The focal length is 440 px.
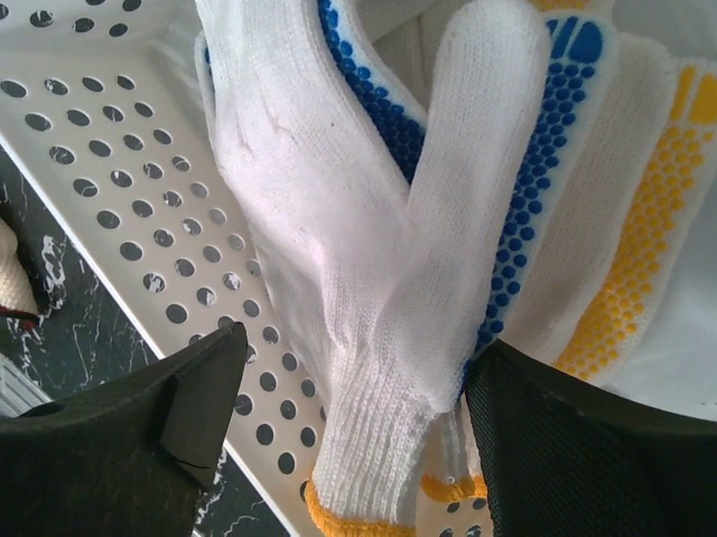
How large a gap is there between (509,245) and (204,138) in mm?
171

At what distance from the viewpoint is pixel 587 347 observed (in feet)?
0.500

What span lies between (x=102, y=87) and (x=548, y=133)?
18.8 cm

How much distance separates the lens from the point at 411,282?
10.7cm

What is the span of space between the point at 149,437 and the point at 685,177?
6.30 inches

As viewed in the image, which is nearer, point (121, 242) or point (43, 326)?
point (121, 242)

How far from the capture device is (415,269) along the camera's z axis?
0.107m

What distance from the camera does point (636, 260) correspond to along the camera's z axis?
5.57 inches

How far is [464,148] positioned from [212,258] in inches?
5.31

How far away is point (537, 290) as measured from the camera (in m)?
0.150

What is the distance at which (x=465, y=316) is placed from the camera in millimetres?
104

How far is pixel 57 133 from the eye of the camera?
0.170 metres

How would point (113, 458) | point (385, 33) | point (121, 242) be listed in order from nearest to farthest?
point (113, 458) < point (385, 33) < point (121, 242)

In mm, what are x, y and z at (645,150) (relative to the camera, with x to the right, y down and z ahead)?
(85, -37, 130)

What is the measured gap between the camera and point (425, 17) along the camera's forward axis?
0.450 feet

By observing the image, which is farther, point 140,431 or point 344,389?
point 344,389

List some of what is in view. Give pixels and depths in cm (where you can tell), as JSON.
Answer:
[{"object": "white glove", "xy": [337, 247]}, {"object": "blue-dotted glove", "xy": [538, 190], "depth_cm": 10.2}, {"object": "yellow-dotted glove", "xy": [639, 257], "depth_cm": 14.1}]

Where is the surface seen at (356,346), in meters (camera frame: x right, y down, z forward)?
(-0.001, 0.019, 0.117)
